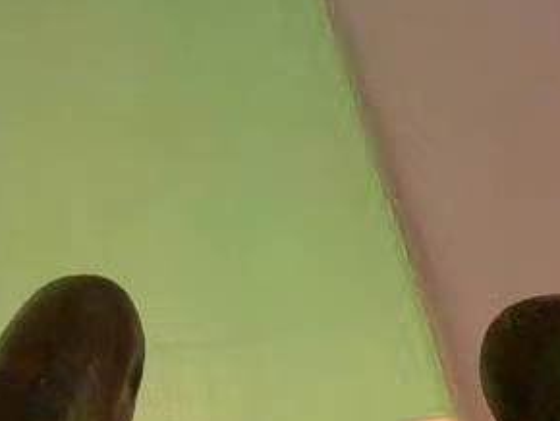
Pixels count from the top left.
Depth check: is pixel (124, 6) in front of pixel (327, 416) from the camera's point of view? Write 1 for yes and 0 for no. 0
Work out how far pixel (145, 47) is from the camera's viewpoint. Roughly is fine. about 37 centimeters
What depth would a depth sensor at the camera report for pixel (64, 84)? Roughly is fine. about 34 centimeters
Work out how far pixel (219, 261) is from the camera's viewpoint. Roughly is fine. about 31 centimeters
